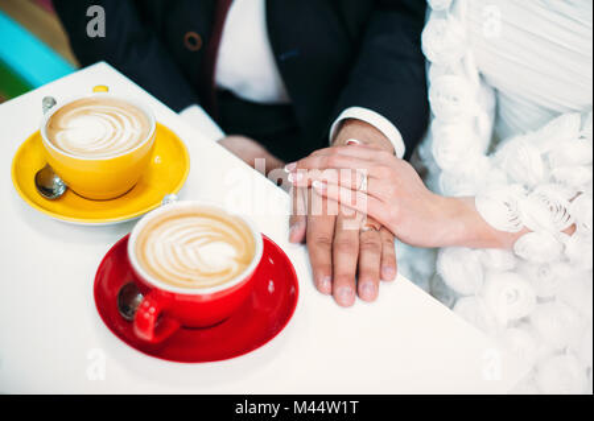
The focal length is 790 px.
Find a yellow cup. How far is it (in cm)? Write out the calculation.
Position in the image: (100, 168)
Endpoints: (48, 161), (149, 160)
Span in the image = √((149 − 48)² + (161 − 160)²) = 101 px
Physical span ≈ 8.7 cm
Depth = focal length × physical span ÷ span in the image = 790 × 8.7 ÷ 101 = 68.0 cm
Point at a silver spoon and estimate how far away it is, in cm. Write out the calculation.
Position in the image: (46, 172)
Endpoints: (46, 97), (50, 199)
Span in the image = √((50 − 46)² + (199 − 97)²) = 102 px
Physical span ≈ 9.2 cm
Depth = focal length × physical span ÷ span in the image = 790 × 9.2 ÷ 102 = 71.3 cm
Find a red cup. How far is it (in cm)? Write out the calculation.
Position in the image: (186, 300)
Endpoints: (133, 325), (262, 240)
Span in the image = √((262 − 133)² + (325 − 240)²) = 154 px
Physical span ≈ 11.4 cm
Depth = focal length × physical span ÷ span in the image = 790 × 11.4 ÷ 154 = 58.5 cm
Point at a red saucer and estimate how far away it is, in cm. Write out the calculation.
Position in the image: (218, 337)
Endpoints: (97, 308), (292, 310)
Span in the image = √((292 − 97)² + (310 − 308)²) = 195 px
Physical span ≈ 15.7 cm
Depth = focal length × physical span ÷ span in the image = 790 × 15.7 ÷ 195 = 63.6 cm
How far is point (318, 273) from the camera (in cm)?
69.0
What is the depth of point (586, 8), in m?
0.827
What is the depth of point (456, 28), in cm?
88.4
